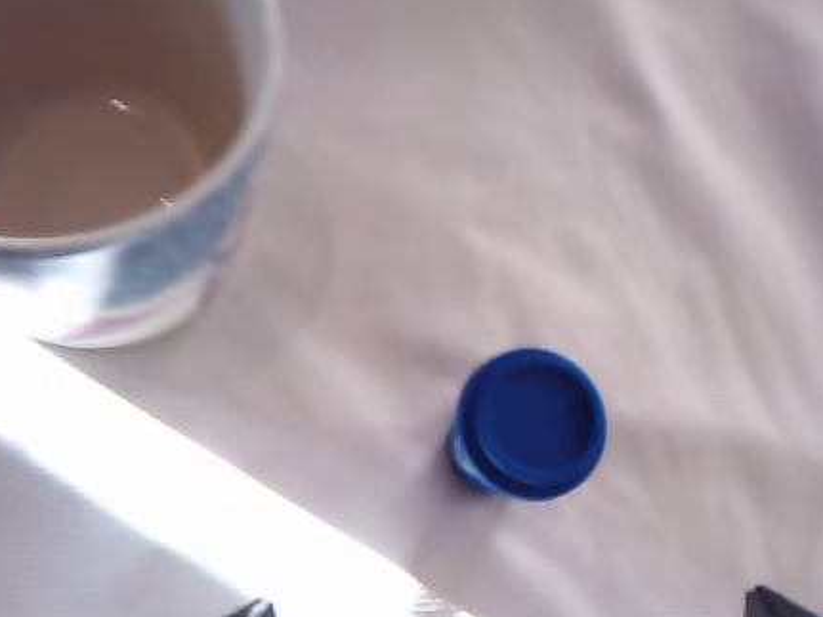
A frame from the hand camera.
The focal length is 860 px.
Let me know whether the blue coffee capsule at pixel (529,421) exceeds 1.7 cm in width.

yes

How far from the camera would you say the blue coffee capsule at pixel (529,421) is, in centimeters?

The camera is 19.1 cm from the blue coffee capsule at pixel (529,421).

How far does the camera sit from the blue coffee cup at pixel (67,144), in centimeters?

Depth: 20.4 cm.

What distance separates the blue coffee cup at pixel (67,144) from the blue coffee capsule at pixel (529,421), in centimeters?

The distance is about 12.7 cm.

